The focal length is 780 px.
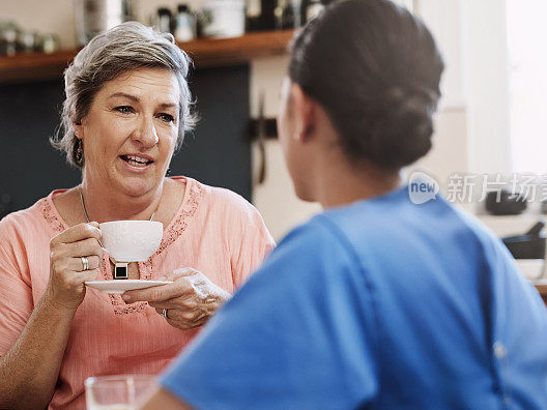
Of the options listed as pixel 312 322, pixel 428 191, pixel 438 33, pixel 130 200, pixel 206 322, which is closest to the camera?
pixel 312 322

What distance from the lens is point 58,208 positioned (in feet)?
5.56

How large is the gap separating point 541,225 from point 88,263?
209 cm

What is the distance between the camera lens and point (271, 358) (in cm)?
68

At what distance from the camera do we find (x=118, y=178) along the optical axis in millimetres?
1623

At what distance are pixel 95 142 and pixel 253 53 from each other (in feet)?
6.55

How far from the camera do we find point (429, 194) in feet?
2.78

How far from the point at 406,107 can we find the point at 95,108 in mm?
969

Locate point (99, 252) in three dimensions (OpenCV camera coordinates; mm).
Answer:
(-302, 82, 1336)

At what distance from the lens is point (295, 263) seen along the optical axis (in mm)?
702

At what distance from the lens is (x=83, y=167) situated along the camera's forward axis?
1.78 m

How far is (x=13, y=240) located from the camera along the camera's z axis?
5.20 ft

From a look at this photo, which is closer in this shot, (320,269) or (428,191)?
(320,269)

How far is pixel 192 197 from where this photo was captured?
1.75 m

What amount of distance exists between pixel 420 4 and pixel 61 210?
2264mm

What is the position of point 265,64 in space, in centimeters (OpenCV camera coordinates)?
(-4, -66, 364)

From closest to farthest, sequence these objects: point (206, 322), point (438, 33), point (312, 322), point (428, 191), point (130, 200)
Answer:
point (312, 322) < point (428, 191) < point (206, 322) < point (130, 200) < point (438, 33)

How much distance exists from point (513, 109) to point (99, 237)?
8.46 ft

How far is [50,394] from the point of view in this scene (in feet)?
4.78

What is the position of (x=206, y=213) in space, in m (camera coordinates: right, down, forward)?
(-0.15, 0.02, 1.73)

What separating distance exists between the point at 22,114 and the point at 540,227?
2.53 metres

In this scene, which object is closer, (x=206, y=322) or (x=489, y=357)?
(x=489, y=357)

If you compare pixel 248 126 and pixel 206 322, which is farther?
pixel 248 126
